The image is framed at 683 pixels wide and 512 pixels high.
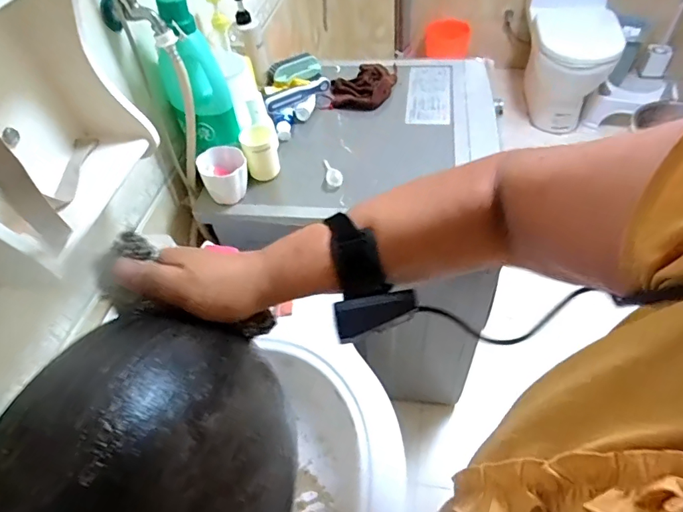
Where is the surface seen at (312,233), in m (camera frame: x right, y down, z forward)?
(-0.023, -0.018, 0.361)

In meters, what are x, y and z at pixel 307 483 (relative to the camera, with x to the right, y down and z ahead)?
(-0.050, 0.339, 0.664)

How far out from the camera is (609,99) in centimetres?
211.1

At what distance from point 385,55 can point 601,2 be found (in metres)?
1.101

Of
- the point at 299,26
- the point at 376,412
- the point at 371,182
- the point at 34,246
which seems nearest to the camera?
the point at 34,246

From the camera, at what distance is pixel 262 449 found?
323mm

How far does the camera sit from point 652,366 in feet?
0.594

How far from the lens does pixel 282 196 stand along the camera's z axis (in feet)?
2.927

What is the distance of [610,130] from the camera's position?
2347 millimetres

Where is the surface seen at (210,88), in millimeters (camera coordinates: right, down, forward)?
(-235, -299, 796)

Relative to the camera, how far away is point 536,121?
2.291m

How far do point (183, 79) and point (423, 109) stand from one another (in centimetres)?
54.2

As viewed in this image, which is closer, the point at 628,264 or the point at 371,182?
the point at 628,264

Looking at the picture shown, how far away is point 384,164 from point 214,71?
386 mm

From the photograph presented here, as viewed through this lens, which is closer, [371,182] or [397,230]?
[397,230]

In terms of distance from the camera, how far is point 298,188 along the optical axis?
0.900m

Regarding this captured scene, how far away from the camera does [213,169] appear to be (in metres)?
0.869

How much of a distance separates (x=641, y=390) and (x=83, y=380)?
284 mm

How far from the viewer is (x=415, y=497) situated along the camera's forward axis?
126.6cm

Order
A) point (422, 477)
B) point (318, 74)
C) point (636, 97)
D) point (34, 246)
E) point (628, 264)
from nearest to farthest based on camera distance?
point (628, 264) → point (34, 246) → point (318, 74) → point (422, 477) → point (636, 97)

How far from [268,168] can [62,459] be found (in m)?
0.729

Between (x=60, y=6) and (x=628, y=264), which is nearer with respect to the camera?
(x=628, y=264)

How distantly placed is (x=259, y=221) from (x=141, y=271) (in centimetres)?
53.2
